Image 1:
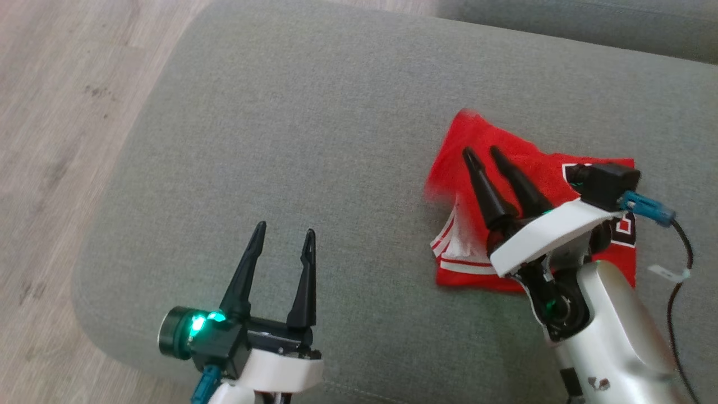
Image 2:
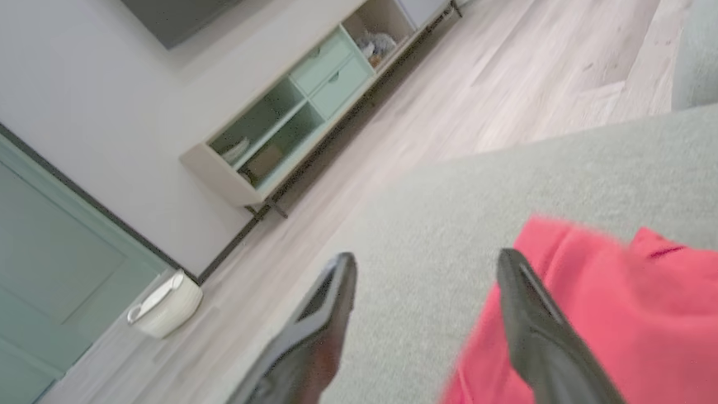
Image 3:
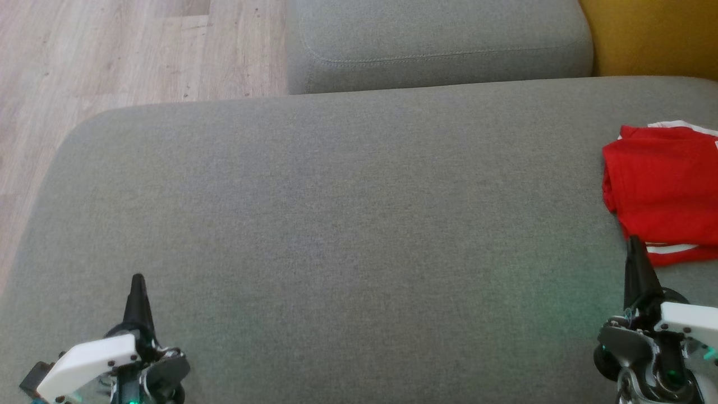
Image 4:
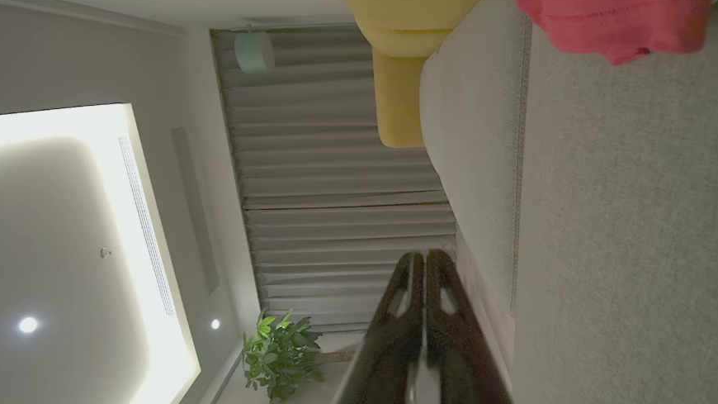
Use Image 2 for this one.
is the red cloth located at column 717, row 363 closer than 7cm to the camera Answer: No
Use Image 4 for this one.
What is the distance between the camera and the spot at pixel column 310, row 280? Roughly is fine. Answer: Somewhere near 413cm.
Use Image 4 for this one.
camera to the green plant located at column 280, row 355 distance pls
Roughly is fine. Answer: The green plant located at column 280, row 355 sits about 337cm away.
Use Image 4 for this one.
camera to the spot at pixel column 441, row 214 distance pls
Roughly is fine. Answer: I'd say 381cm.
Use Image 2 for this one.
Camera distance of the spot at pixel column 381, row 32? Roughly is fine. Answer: Roughly 268cm.
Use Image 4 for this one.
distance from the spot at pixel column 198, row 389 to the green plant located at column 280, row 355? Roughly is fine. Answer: Around 76cm.
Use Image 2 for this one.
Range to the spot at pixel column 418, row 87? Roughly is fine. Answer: 221cm or so.
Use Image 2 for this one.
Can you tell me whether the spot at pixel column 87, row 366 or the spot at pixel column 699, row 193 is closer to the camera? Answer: Going with the spot at pixel column 699, row 193.
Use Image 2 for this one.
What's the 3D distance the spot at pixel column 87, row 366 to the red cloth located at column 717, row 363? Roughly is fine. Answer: Looks like 290cm.
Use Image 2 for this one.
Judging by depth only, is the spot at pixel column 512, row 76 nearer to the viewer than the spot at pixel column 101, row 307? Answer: Yes
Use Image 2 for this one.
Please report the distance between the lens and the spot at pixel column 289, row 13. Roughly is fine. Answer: 243cm from the camera.
